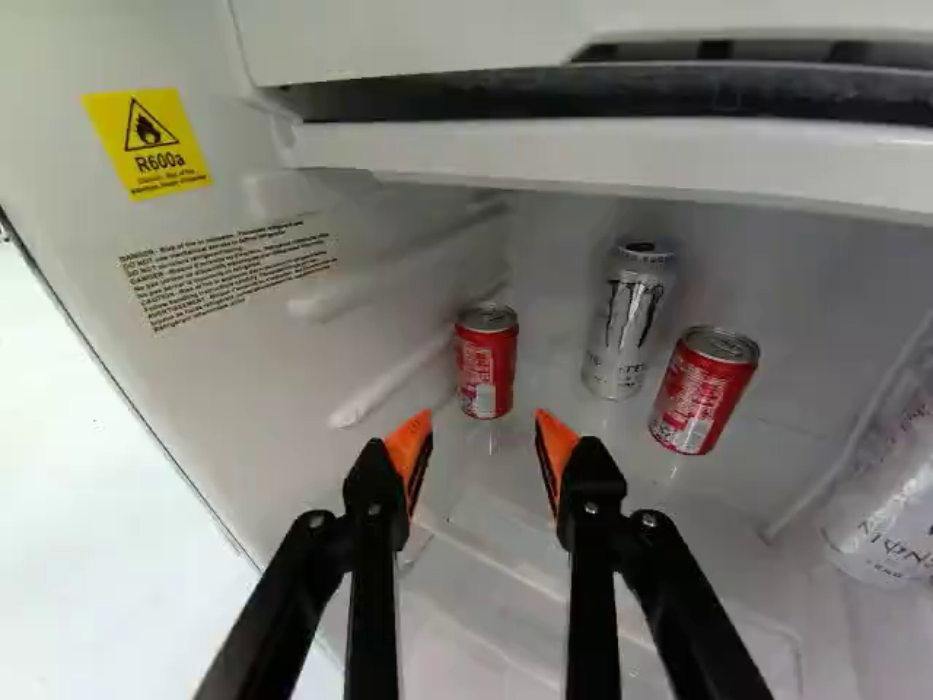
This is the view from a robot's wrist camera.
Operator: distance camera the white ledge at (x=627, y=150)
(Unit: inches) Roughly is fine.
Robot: 4 inches
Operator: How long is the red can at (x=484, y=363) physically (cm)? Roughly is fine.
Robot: 11 centimetres
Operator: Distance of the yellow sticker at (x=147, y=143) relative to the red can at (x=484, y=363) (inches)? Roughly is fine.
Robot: 9 inches
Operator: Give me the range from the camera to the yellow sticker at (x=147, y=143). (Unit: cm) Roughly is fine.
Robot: 12 centimetres
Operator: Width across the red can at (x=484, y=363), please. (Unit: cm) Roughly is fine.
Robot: 5 centimetres
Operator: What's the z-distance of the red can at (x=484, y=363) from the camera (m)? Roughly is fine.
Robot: 0.30 metres
